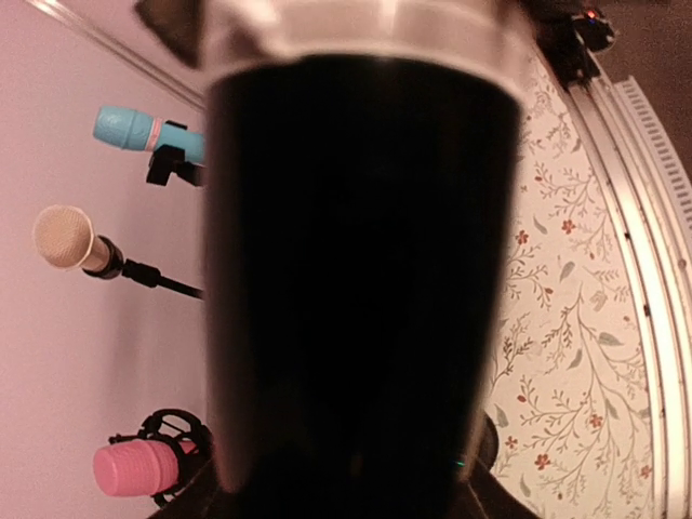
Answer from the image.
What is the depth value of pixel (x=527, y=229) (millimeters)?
Approximately 434 millimetres
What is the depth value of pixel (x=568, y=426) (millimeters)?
Approximately 334 millimetres
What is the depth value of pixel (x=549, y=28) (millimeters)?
Approximately 424 millimetres
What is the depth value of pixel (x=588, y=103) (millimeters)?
Approximately 422 millimetres
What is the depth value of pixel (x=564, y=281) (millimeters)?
Approximately 389 millimetres
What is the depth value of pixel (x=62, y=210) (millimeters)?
Approximately 215 millimetres
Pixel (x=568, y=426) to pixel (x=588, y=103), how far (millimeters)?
Approximately 435 millimetres
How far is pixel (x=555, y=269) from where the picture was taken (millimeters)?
Approximately 400 millimetres
